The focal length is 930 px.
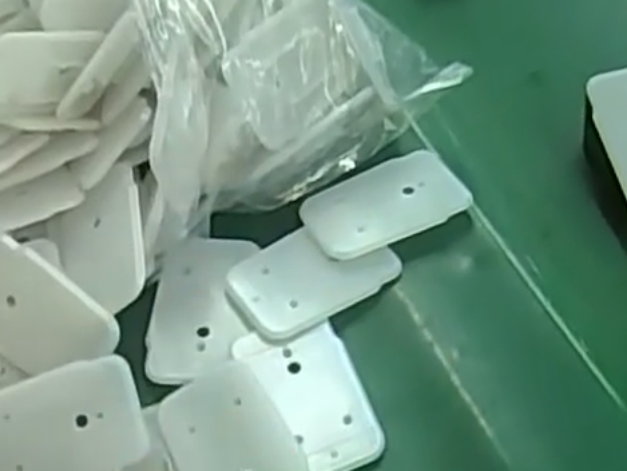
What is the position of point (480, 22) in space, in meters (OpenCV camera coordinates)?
(0.086, -0.109, 0.482)

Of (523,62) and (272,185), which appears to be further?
(523,62)

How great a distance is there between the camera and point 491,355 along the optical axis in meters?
0.37

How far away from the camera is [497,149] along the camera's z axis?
0.43m

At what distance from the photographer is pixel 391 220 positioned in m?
0.40

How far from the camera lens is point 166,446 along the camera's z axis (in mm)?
359

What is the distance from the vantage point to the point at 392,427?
1.192 feet

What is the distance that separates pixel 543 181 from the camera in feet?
1.37

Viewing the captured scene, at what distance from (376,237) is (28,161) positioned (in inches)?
5.83

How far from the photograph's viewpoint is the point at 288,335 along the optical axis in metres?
0.37

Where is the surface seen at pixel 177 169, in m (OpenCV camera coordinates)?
(-0.051, -0.025, 0.357)

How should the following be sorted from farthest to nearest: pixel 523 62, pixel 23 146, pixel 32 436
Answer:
1. pixel 523 62
2. pixel 23 146
3. pixel 32 436

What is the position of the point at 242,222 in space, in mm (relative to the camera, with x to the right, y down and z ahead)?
(-30, -5, 403)

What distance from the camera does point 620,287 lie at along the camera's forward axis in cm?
39.0

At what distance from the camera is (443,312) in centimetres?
38.0

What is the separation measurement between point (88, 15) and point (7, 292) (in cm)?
11.6

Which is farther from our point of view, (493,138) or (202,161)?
(493,138)

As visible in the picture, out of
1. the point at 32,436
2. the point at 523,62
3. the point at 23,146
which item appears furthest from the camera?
the point at 523,62

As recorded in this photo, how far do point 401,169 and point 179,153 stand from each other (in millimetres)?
106

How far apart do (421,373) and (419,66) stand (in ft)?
0.43

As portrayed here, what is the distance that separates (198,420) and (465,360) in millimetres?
108

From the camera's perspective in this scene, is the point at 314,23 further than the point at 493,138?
No

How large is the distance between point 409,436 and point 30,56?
207mm
